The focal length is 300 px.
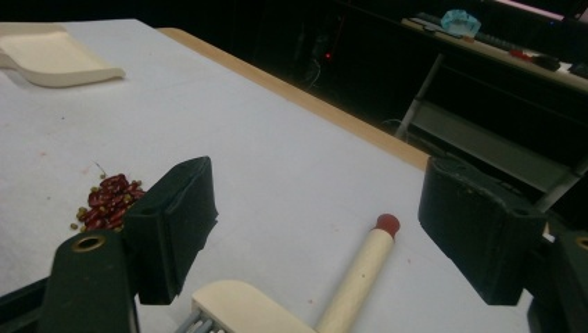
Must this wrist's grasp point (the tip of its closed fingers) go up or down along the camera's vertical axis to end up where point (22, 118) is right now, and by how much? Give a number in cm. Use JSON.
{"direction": "up", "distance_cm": 5.4}

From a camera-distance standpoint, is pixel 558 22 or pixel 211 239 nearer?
pixel 211 239

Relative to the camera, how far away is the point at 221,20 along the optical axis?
4.513 ft

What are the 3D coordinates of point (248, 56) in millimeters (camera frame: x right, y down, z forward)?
(-231, -570, 1559)

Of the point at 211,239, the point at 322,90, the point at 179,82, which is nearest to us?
the point at 211,239

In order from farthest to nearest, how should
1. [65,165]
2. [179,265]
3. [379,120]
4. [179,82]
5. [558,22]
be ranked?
[379,120] → [558,22] → [179,82] → [65,165] → [179,265]

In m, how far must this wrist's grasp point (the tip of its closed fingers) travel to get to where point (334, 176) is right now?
0.241

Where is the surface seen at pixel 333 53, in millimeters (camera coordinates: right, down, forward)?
(253, -713, 1902)

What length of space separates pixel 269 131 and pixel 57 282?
0.350 m

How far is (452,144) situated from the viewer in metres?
1.593

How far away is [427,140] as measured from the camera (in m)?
1.669

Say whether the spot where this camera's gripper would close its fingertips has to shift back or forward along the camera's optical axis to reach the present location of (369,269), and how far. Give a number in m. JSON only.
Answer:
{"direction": "forward", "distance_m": 0.125}

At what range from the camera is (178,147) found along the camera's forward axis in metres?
0.324

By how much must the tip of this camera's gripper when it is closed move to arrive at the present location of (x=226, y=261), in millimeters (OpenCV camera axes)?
(-60, 67, 118)

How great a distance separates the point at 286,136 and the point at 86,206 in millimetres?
231

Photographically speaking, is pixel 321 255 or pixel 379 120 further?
pixel 379 120

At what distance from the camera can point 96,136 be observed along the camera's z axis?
30.6 centimetres

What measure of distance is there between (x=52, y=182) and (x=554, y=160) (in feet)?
5.751

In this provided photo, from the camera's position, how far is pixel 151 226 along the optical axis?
6.5cm

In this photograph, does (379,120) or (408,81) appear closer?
(408,81)

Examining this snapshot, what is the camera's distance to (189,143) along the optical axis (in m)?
0.334

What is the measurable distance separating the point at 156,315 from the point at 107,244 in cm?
15.7

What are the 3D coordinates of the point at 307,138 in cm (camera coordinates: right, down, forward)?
(1.8, -3.8, 40.4)

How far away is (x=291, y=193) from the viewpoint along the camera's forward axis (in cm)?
31.1

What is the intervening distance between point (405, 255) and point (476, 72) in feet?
4.726

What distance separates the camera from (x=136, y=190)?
10.13 inches

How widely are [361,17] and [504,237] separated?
1.175 m
